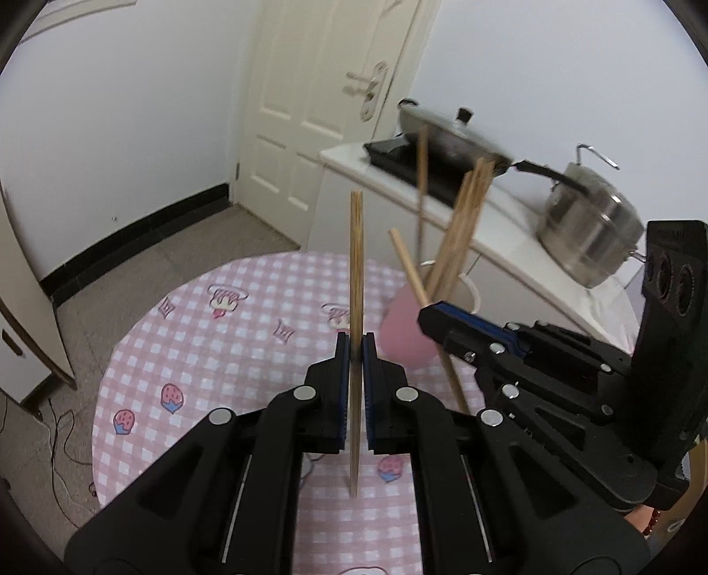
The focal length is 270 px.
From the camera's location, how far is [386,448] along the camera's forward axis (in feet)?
0.220

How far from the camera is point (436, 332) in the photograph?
0.136 m

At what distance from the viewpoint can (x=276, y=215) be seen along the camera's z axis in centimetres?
148.8

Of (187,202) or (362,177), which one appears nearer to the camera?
(362,177)

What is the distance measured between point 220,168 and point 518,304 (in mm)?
1691

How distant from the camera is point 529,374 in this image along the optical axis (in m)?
0.088

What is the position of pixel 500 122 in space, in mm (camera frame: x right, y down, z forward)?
(470, -488, 700)

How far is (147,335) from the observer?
0.788 feet

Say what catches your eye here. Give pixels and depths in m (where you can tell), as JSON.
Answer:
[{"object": "round table", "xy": [199, 354], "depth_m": 0.252}, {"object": "white door", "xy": [319, 110], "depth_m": 1.033}, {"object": "wooden chopstick", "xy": [356, 274]}, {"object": "steel pot", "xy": [588, 225], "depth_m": 0.430}]

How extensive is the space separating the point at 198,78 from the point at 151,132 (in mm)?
360

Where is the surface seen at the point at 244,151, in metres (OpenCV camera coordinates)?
(-0.647, -0.703, 1.388)

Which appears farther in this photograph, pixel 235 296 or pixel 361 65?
pixel 361 65

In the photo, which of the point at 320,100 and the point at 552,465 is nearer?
the point at 552,465

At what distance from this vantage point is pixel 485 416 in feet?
0.212

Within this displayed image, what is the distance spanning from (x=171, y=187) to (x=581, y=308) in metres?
1.806

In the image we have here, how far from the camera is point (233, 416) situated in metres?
0.065

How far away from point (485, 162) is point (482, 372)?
260 mm

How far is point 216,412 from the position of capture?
0.065 metres
